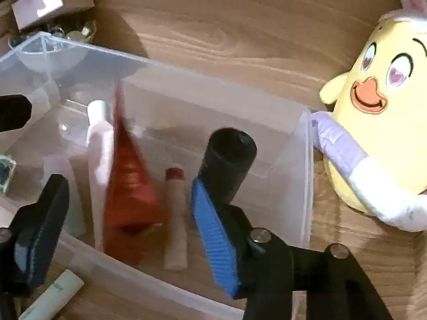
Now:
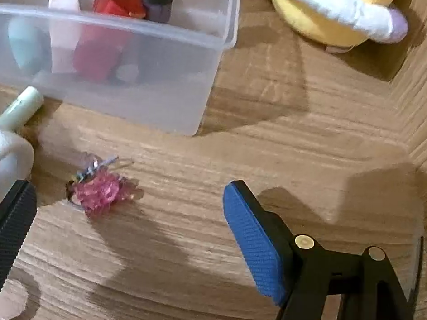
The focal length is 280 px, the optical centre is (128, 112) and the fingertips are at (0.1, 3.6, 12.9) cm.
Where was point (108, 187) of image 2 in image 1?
out of view
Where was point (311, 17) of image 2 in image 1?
[361, 202]
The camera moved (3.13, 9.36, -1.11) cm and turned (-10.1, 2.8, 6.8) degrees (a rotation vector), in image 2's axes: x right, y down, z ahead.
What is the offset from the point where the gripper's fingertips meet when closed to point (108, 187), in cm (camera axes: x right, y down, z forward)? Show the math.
Match in image 1: out of view, so can't triangulate
Depth by eye ~ 14.4 cm
Right of the camera = (x - centre x) * depth / focal length = (108 - 128) * 14.4 / 280 = -1.0 cm
Down from the camera = (y - centre y) * depth / focal length = (187 - 112) * 14.4 / 280 = 3.9 cm
Offset = (right, down, depth) - fingertips = (-1.0, 3.9, 14.4) - (0.1, 3.6, 12.9) = (-1.1, 0.3, 1.5) cm
Between the fingers? maybe
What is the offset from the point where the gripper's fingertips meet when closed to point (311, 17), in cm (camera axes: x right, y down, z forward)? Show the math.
Match in image 1: (361, 202)
Lens distortion: too large to triangulate
Depth by eye ~ 17.7 cm
Right of the camera ~ 14.4 cm
Down from the camera ~ -7.5 cm
Offset = (right, down, depth) - fingertips = (14.4, -7.5, 17.7) - (0.1, 3.6, 12.9) = (14.3, -11.1, 4.8) cm
Between the fingers? no
